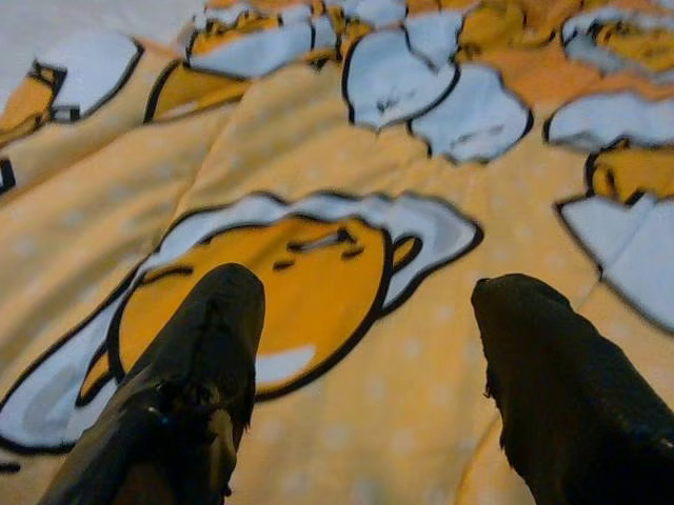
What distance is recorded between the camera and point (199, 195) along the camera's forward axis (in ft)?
0.877

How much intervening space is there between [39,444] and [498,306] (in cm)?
21.7

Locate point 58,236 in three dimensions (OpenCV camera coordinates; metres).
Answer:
(-0.154, -0.007, 0.239)

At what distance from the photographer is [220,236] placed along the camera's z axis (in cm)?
24.7

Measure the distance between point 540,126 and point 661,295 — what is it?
162mm

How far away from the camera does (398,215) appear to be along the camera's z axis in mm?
260

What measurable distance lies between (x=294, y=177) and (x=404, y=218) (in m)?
0.079

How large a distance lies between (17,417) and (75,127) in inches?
7.01

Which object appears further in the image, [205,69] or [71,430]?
[205,69]

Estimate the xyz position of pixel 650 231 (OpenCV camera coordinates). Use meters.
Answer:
(0.190, -0.010, 0.254)

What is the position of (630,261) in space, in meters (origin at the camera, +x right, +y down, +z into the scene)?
(0.168, 0.007, 0.239)

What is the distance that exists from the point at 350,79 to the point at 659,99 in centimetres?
26.5

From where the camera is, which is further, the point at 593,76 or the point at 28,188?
the point at 593,76

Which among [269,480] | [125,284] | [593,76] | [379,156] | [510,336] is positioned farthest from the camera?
[593,76]

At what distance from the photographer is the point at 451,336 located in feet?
0.689

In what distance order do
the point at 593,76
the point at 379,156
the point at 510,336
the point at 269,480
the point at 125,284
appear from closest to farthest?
the point at 510,336, the point at 269,480, the point at 125,284, the point at 379,156, the point at 593,76

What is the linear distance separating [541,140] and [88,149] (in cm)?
32.0

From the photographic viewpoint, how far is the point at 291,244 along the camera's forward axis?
9.66 inches

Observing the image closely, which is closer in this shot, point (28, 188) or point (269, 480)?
point (269, 480)

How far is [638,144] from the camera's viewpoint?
314 millimetres

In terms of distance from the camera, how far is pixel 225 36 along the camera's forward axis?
1.534 feet

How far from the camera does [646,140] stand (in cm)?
31.8

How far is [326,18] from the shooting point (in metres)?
0.436
